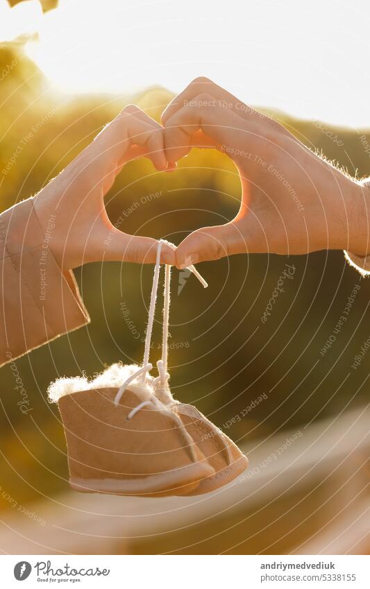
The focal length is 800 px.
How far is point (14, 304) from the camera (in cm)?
57.8
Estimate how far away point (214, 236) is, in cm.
55.3
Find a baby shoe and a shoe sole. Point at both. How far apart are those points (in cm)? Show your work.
Baby shoe: at (125, 440), depth ≈ 52.6 cm
Shoe sole: at (148, 483), depth ≈ 52.3 cm
Difference across the image ≈ 3.1 cm
Depth difference = 52.6 - 52.3 = 0.3 cm
Straight-line distance = √(difference across the image² + depth difference²) = √(3.1² + 0.3²) = 3.1 cm
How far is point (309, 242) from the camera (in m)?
0.577
